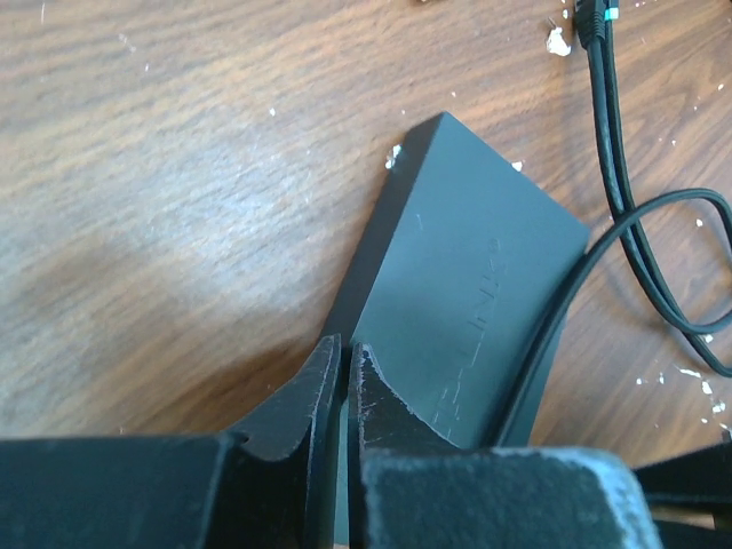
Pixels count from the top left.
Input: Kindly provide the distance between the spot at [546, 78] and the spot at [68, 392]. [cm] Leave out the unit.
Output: 25.3
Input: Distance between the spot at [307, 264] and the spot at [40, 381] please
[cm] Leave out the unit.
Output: 9.0
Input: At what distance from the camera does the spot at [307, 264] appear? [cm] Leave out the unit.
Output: 17.0
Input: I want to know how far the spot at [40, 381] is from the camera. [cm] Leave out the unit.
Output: 12.9
